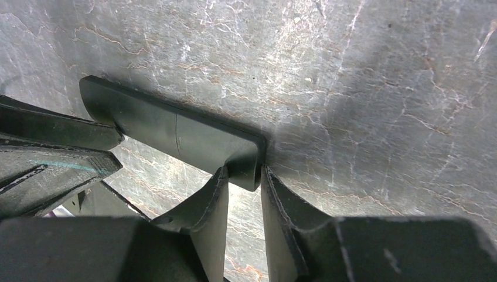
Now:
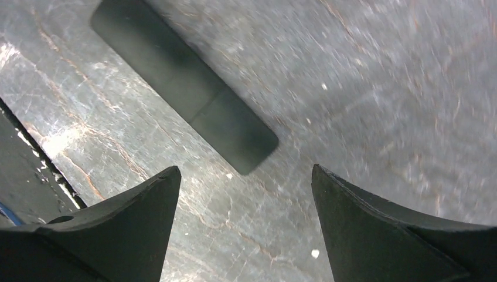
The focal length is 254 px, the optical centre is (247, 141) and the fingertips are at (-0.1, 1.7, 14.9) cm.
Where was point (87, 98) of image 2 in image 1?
[137, 164]
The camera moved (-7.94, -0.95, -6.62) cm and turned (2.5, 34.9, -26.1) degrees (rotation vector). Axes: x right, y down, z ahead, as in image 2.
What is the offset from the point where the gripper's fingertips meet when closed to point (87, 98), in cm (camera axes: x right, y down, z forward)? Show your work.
Same point in image 1: (137, 164)
Lens distortion: small
Corrected for the turn = (137, 164) rotated by (-2.5, -34.9, 26.1) degrees = (-158, 54)
Disparity in x = -158 - 87 = -245 px
Pixels from centre = -158 - 247 = -405 px
Depth = (focal length × move right - pixels from centre × move ahead) / disparity = (254 × (-7.94) - (-405) × (-6.62)) / (-245) = (-2016.76 - 2681.1) / (-245) = -4697.86 / (-245) = 19.2 cm
Right of the camera = (x - centre x) × depth / focal length = (87 - 247) × 19.2 / 254 = -12.1 cm
Down from the camera = (y - centre y) × depth / focal length = (98 - 141) × 19.2 / 254 = -3.3 cm
Offset = (right, down, depth) - fingertips = (-12.1, -3.3, 19.2) - (-0.1, 1.7, 14.9) = (-12.0, -5.0, 4.3) cm
Would the fingertips close on that exact spot? no
